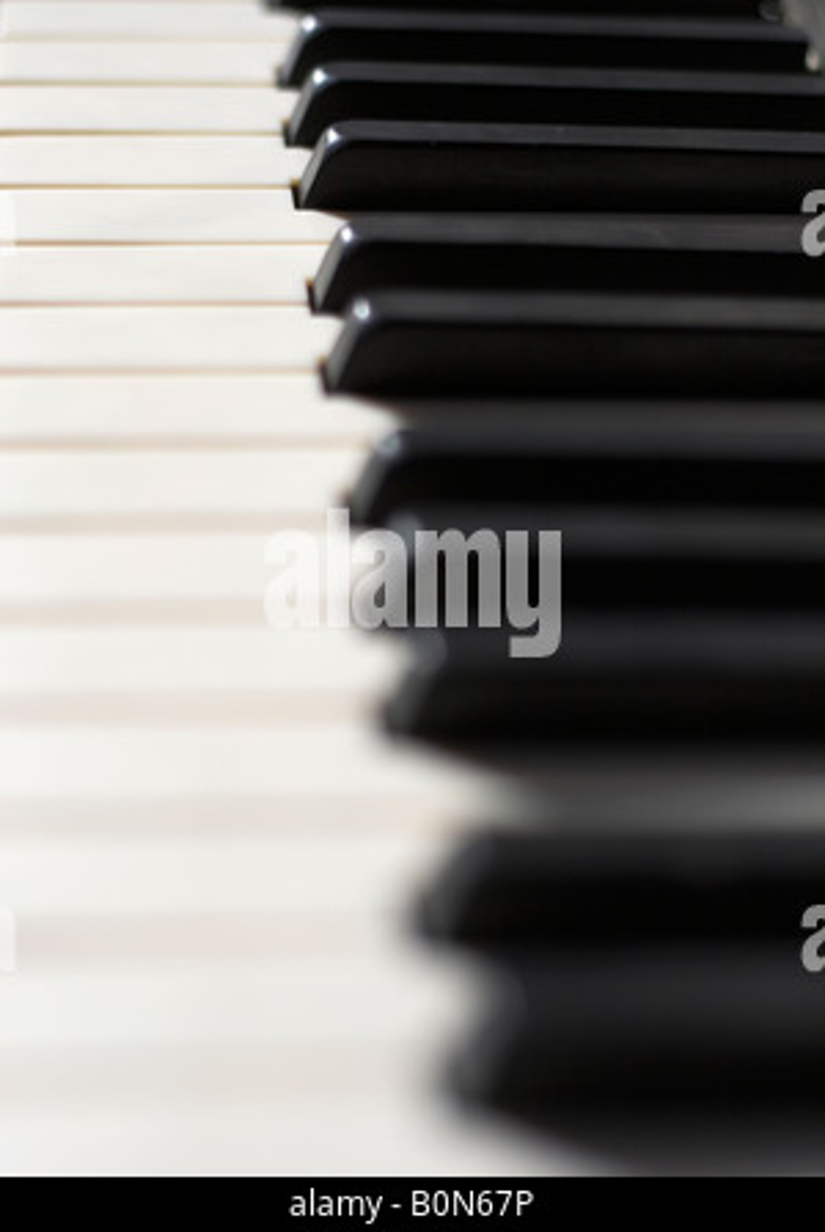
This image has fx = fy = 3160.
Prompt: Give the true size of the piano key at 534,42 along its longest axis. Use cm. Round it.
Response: End to end, the piano key at 534,42 spans about 9 cm.

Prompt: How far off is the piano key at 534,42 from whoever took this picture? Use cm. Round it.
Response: From where the picture was taken, the piano key at 534,42 is about 56 cm away.

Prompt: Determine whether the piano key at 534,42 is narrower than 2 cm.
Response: Yes.

